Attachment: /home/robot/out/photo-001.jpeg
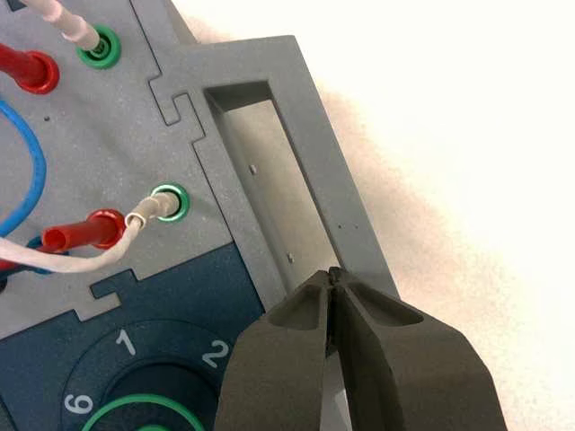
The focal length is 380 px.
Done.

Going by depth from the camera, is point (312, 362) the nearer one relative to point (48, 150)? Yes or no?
Yes

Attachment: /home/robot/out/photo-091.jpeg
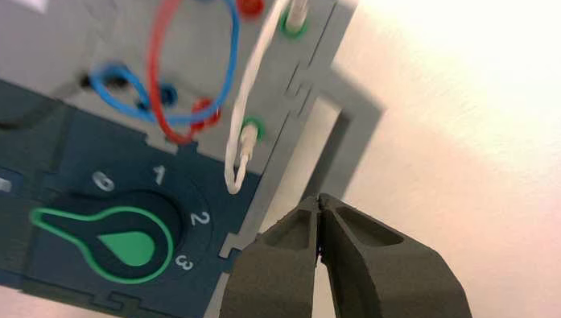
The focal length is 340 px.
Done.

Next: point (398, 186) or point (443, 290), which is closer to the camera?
point (443, 290)

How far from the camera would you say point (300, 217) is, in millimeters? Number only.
109

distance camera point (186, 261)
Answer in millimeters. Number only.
203

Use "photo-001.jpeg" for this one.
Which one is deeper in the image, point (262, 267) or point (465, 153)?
point (465, 153)

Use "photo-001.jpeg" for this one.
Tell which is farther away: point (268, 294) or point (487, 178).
point (487, 178)

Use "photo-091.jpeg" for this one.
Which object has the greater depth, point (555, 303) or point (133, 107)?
point (555, 303)

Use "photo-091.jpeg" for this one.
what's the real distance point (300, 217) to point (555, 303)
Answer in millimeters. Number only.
244

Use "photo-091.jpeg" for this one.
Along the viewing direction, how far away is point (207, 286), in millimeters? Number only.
208

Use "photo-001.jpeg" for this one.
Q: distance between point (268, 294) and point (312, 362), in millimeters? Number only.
60

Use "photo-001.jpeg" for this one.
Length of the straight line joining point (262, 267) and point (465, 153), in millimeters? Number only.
150

